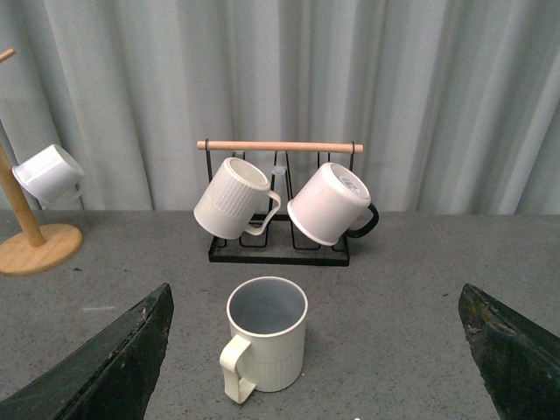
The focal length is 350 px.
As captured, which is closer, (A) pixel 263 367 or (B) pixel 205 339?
(A) pixel 263 367

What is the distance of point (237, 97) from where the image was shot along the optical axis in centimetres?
61.9

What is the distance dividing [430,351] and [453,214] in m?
0.372

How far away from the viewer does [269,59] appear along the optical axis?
0.563 metres

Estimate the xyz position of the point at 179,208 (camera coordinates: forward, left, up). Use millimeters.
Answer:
(718, 208, 11)

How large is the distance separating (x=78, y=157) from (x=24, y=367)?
0.394m

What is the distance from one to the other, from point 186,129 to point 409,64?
0.397 meters

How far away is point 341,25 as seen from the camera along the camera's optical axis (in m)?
0.547

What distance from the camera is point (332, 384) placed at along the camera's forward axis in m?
0.380

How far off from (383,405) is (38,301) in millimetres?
474

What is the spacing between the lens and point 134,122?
631mm

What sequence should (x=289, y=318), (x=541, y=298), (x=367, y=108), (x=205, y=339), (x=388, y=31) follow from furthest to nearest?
(x=367, y=108) > (x=388, y=31) > (x=541, y=298) > (x=205, y=339) > (x=289, y=318)

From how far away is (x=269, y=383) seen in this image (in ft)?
1.192

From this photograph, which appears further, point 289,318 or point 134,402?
point 289,318

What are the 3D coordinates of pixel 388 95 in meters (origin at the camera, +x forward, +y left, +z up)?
(0.623, -0.192, 0.213)

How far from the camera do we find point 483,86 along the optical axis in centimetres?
58.4

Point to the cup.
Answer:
(267, 333)

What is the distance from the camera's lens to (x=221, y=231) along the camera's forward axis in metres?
0.507
